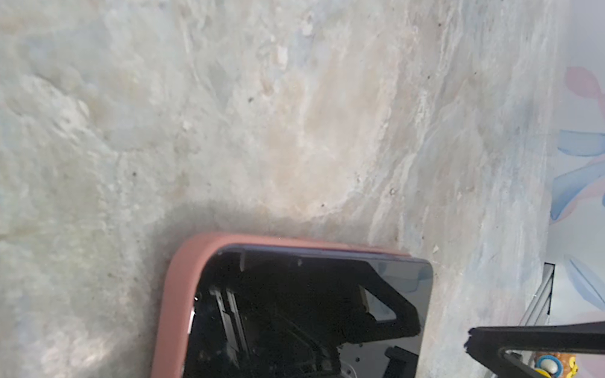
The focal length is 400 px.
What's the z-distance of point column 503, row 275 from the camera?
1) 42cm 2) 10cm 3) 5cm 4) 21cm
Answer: 1
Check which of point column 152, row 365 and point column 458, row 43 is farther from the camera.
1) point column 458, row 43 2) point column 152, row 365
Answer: 1
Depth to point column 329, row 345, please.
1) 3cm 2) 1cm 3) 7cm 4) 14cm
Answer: 4
